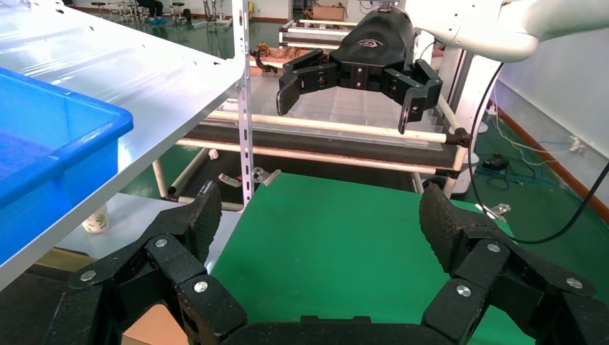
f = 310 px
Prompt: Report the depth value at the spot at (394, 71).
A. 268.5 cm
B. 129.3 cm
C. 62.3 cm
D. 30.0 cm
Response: D

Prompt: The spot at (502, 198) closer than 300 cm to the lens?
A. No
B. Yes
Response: B

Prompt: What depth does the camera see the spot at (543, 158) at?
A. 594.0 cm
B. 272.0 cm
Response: B

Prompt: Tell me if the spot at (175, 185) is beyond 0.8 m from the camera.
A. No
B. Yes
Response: B

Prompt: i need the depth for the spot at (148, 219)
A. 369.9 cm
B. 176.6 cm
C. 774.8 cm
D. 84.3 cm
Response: D

